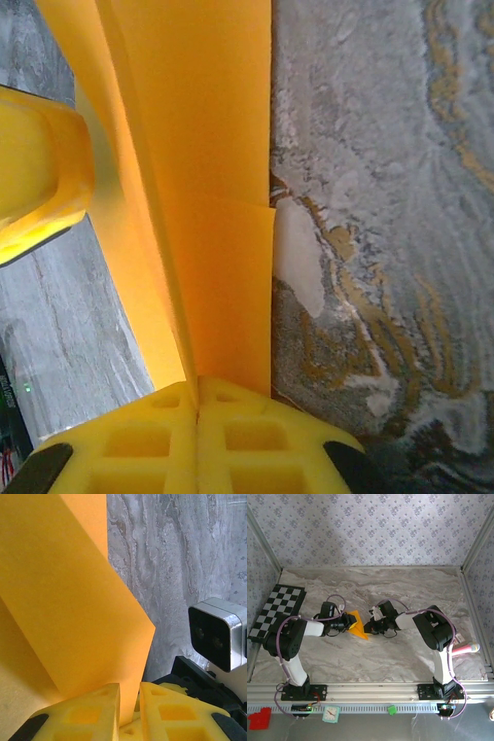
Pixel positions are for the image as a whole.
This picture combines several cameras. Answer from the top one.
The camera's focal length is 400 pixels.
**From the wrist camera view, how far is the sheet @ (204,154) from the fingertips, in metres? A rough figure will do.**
around 0.06 metres

